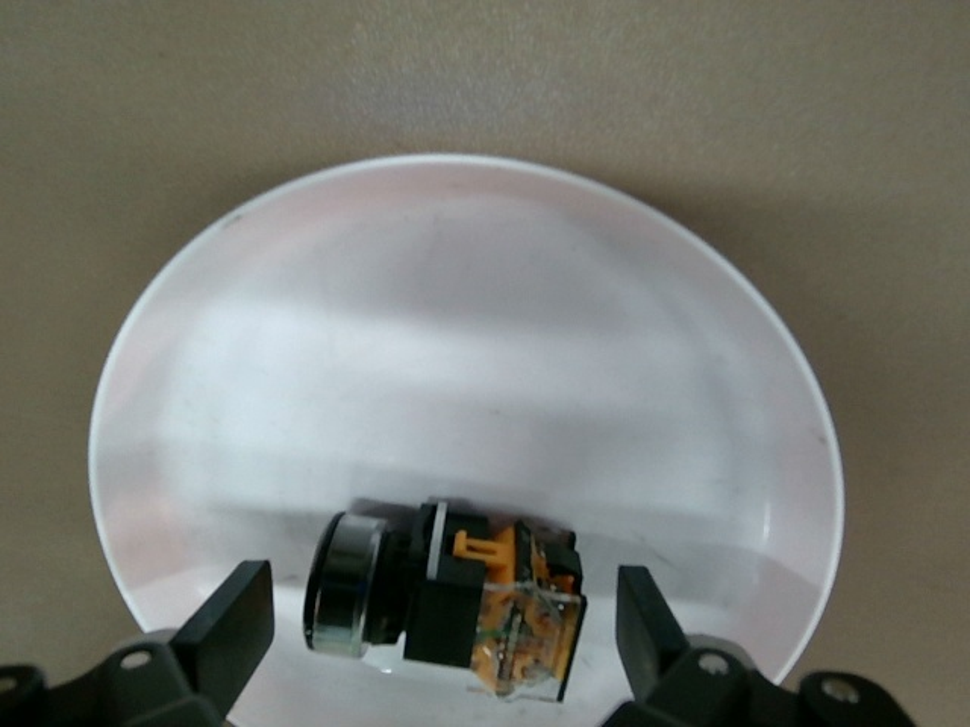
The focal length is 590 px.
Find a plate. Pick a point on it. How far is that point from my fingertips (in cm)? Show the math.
Where the fingertips would meet: at (450, 579), depth ≈ 16.4 cm
Plate: at (496, 333), depth ≈ 14.5 cm
Forward = object depth − fingertip depth = 14.5 − 16.4 = -1.9 cm
Right of the fingertips ≈ 1.3 cm
Down from the fingertips ≈ -6.8 cm
Straight-line distance = √(forward² + right² + down²) = √((-1.9)² + 1.3² + (-6.8)²) = 7.2 cm
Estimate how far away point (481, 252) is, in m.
0.14
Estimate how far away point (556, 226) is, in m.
0.13
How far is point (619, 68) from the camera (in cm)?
12.5
